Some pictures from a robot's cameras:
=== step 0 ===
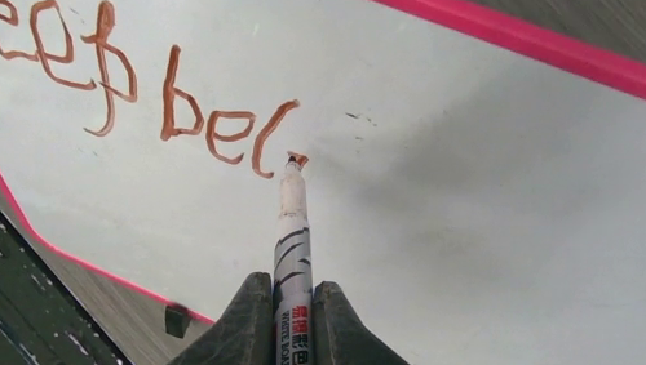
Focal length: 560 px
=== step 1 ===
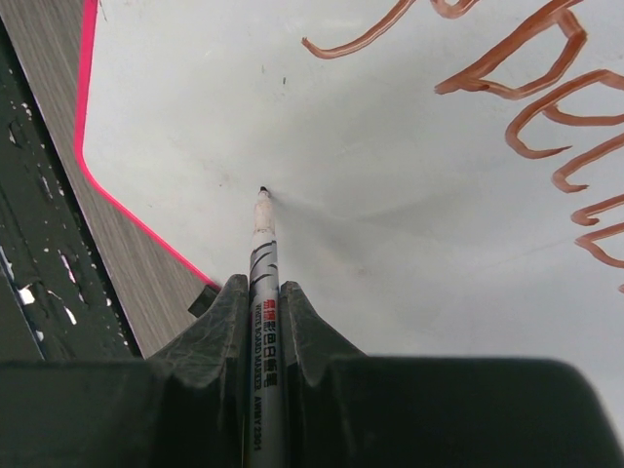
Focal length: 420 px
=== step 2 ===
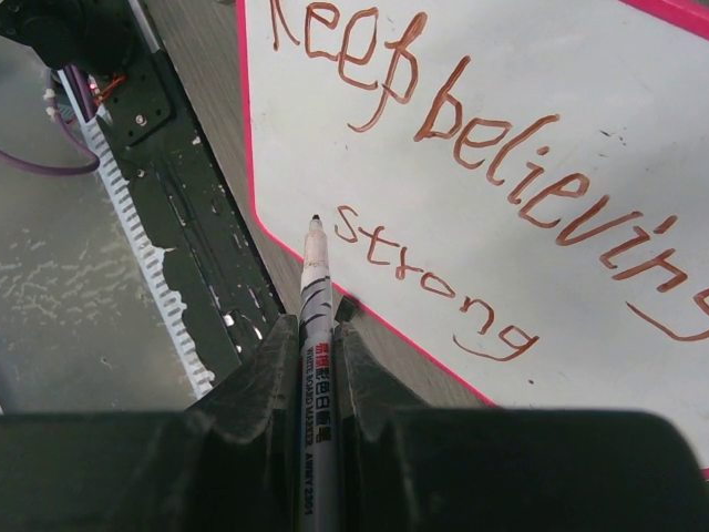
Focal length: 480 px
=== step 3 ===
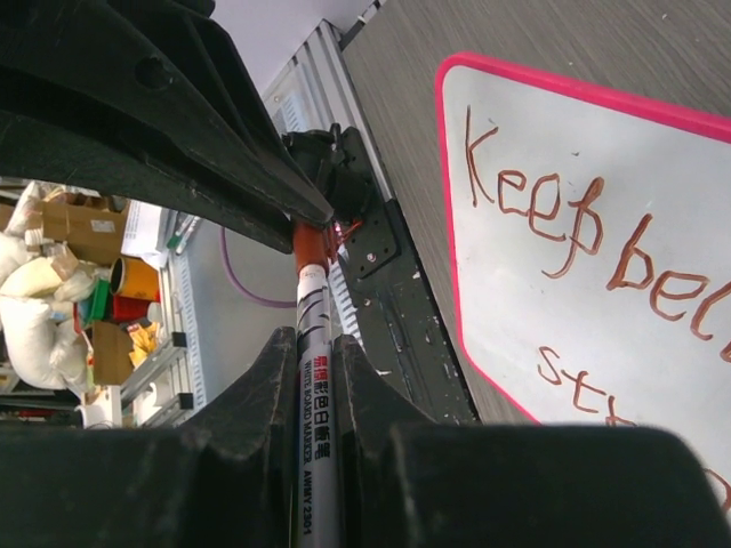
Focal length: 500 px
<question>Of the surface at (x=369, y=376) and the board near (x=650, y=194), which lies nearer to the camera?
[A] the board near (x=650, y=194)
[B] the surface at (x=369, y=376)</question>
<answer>B</answer>
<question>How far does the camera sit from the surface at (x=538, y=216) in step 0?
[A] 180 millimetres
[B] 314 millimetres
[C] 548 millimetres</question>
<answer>A</answer>
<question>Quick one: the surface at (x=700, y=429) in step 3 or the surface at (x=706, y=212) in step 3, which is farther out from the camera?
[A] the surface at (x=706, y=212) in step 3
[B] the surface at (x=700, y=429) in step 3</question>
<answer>B</answer>
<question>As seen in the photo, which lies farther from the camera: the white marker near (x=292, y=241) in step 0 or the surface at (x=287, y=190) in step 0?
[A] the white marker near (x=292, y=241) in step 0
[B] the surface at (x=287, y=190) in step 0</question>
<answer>B</answer>
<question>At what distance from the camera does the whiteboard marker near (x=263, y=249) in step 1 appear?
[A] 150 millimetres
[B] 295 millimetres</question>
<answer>A</answer>
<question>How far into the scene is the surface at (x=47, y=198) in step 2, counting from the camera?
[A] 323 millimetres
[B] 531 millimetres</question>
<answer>B</answer>
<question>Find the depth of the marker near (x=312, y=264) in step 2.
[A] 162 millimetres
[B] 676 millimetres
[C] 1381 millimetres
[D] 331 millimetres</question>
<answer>A</answer>
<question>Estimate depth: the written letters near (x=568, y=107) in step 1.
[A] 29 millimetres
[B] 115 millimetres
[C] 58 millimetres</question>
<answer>B</answer>
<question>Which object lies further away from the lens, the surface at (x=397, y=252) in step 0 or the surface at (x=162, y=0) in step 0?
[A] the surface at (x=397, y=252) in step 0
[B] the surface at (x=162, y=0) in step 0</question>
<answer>A</answer>
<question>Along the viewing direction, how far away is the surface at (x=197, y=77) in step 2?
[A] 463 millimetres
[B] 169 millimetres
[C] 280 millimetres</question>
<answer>A</answer>
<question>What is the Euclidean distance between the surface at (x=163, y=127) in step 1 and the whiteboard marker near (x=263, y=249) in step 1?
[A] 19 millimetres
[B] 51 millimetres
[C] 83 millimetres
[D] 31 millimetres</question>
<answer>C</answer>
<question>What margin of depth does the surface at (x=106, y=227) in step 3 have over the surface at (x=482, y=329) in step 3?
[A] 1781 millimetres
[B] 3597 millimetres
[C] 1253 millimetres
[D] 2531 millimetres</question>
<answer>D</answer>
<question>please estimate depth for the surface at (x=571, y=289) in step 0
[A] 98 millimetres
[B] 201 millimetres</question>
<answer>B</answer>
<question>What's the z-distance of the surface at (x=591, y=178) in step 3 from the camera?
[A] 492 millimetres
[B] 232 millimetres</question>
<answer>B</answer>
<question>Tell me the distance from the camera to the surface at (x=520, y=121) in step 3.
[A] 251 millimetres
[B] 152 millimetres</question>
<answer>A</answer>
